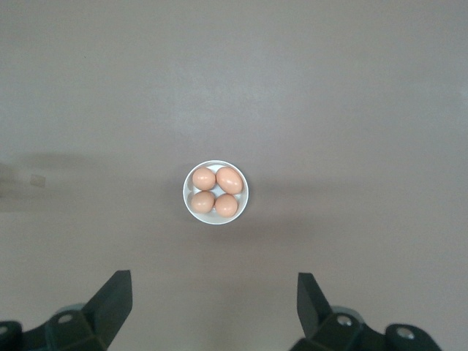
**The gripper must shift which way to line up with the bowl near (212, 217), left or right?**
Pretty sure it's left.

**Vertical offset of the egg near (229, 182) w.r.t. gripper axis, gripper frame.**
Should be 0.3 inches up.

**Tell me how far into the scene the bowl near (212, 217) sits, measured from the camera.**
Maybe 20.9 inches.

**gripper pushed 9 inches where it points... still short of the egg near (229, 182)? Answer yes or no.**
yes

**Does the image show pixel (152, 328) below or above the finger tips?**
In the image, pixel (152, 328) is below the finger tips.

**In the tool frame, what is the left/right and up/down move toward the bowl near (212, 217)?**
The gripper should go 1.2 inches left and 2.3 inches down.

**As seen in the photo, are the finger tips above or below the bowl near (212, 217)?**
The finger tips appear below the bowl near (212, 217) in the photo.

